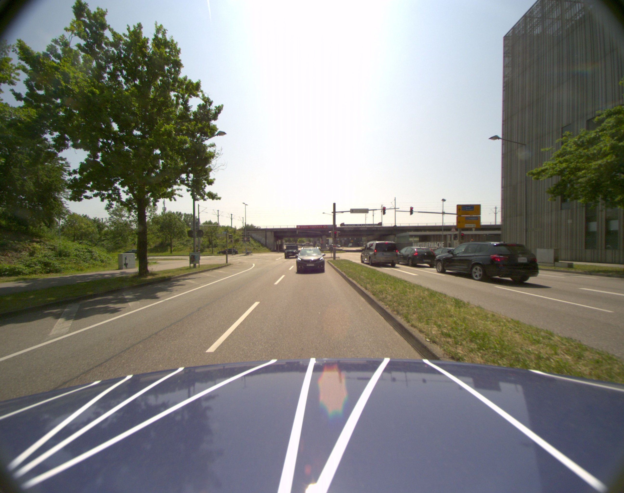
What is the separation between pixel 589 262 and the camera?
18.8 meters

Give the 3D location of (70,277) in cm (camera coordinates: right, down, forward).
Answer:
(-1328, 158, 1198)

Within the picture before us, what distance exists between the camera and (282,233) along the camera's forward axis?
6898 cm

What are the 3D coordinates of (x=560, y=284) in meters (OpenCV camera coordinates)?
(10.52, 1.51, 9.32)

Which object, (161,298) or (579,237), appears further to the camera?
(579,237)

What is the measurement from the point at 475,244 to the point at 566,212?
12.5m

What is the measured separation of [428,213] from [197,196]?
2259 centimetres

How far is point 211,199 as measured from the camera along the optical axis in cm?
1434

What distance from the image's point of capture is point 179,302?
699 cm

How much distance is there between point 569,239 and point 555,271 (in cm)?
1053

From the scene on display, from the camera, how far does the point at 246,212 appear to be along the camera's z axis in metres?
43.8

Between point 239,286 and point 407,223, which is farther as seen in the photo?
point 407,223

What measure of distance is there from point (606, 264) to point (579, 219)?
431 centimetres

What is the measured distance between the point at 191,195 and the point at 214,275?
5.08m

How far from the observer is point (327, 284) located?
9627 mm

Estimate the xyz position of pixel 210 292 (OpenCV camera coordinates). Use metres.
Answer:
(-3.98, 1.69, 8.50)

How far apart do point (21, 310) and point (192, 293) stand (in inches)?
166

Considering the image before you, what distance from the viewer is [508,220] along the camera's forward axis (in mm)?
26551

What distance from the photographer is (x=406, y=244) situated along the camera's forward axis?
55386mm

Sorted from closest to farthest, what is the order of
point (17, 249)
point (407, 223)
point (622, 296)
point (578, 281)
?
1. point (622, 296)
2. point (578, 281)
3. point (17, 249)
4. point (407, 223)

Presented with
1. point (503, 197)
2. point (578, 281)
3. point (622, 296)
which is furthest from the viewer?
point (503, 197)

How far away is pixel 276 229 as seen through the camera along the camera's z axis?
219 ft

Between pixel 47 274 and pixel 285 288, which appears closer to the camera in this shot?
pixel 285 288
